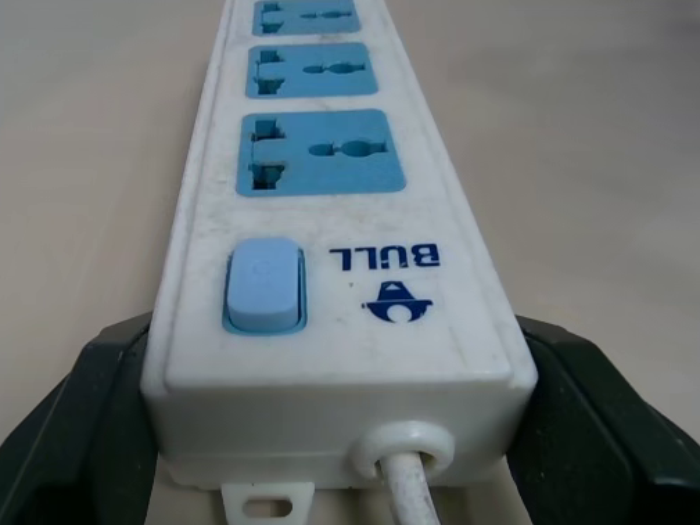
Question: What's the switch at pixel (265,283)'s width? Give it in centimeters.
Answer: 1.1 centimeters

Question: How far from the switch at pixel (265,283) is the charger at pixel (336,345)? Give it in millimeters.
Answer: 14 millimeters

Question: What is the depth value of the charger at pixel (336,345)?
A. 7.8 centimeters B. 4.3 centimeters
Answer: A

